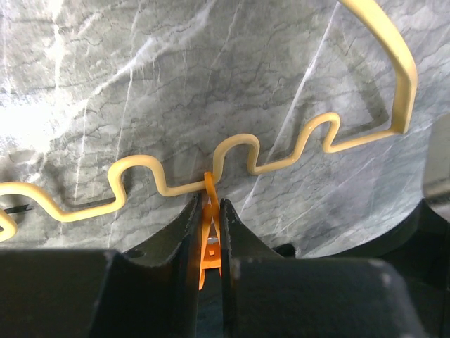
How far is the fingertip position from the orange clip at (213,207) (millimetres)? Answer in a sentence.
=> The gap from the gripper tips to the orange clip at (213,207) is around 19 millimetres.
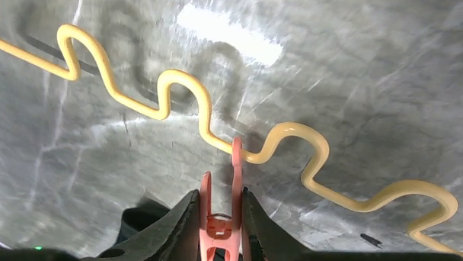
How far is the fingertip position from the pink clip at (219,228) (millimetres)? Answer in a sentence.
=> The gap from the gripper tips to the pink clip at (219,228) is around 16 millimetres.
